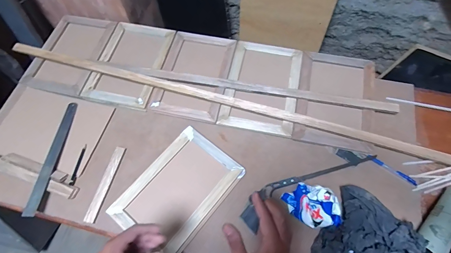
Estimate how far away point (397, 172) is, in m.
0.658
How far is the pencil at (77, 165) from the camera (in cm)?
69.6
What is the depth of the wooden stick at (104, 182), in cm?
67.3
